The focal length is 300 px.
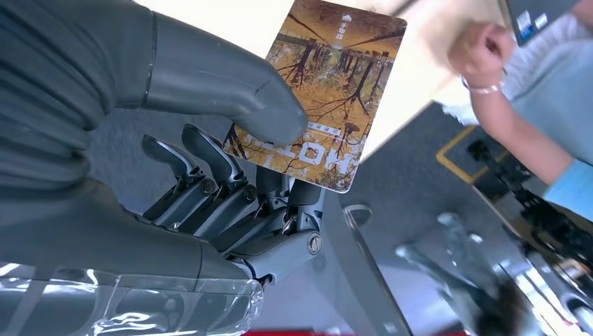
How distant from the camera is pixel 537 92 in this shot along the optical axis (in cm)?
73.9

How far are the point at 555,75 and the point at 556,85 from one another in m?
0.02

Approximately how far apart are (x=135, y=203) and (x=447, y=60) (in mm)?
1600

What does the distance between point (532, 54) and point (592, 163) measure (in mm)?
278

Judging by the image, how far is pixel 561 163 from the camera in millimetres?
639

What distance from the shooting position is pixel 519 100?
77.5cm

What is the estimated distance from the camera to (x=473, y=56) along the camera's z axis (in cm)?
42.7

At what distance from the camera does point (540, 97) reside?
73.4cm

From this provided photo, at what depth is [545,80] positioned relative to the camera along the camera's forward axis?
2.378ft

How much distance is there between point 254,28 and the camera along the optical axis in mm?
355

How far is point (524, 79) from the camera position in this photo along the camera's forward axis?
73.8 cm

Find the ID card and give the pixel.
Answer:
(318, 90)

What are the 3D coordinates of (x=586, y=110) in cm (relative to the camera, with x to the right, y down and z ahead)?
(64.4, -13.5, 66.2)

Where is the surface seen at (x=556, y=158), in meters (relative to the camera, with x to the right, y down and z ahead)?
(0.559, -0.029, 0.638)

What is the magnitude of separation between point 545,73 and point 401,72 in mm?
512
